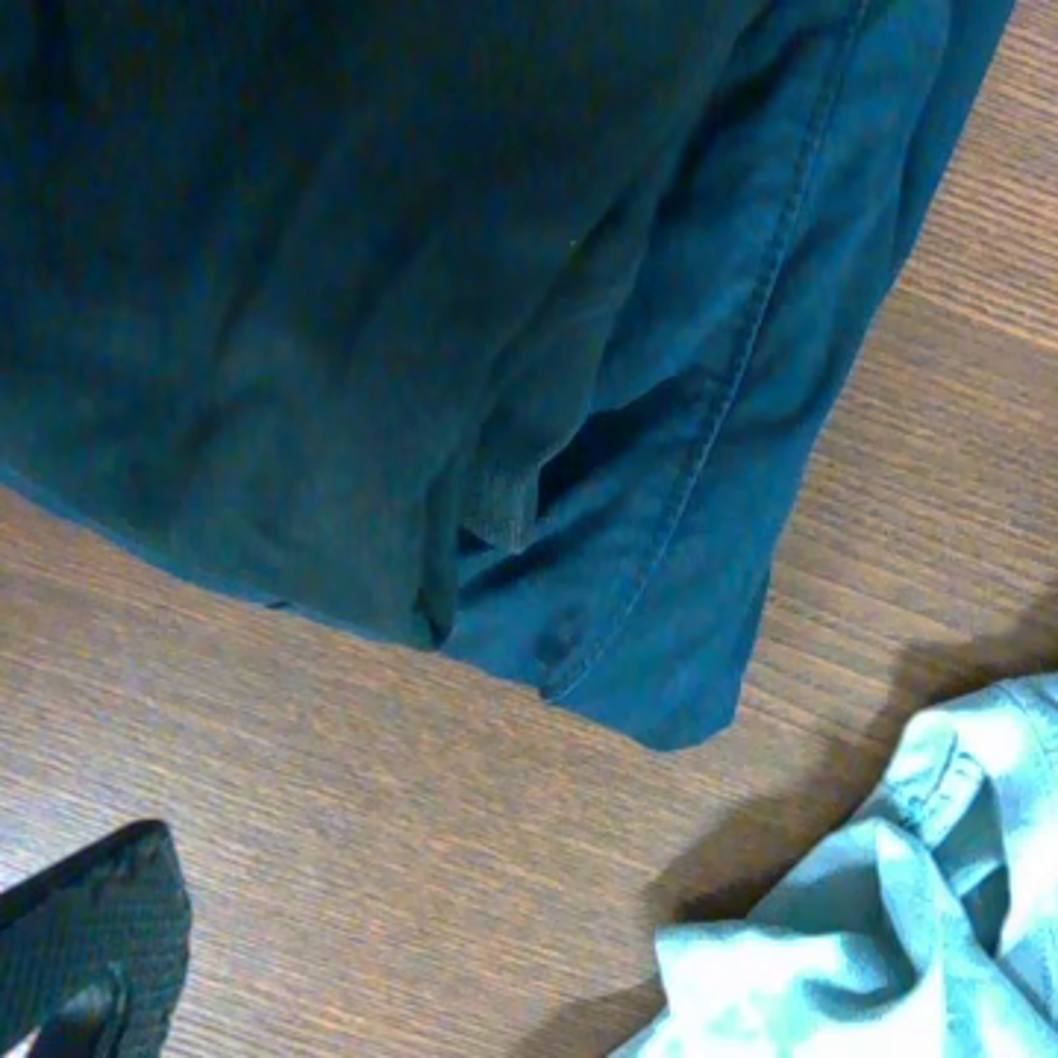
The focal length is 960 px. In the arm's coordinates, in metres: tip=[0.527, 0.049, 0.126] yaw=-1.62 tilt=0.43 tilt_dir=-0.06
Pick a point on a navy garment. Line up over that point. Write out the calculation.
Navy garment: at (301, 295)
Going straight down, the gripper lands at: (648, 691)
Offset right in the image ≈ -0.057 m
Offset up in the image ≈ 0.070 m
Image right, in the arm's axes = (cos(yaw), sin(yaw)) = (cos(-1.62), sin(-1.62)) = (-0.049, -0.999)
Image up, in the arm's axes = (-sin(yaw), cos(yaw)) = (0.999, -0.049)
Move = offset right · image right + offset up · image up = -0.057 · (-0.049, -0.999) + 0.070 · (0.999, -0.049) = (0.073, 0.054) m
New position = tip + move = (0.527, 0.049) + (0.073, 0.054) = (0.600, 0.103) m
Length of the move = √(0.073² + 0.054²) = 0.091 m
Lined up to begin with (within 0.02 m)? 0.091 ≥ 0.02, so no
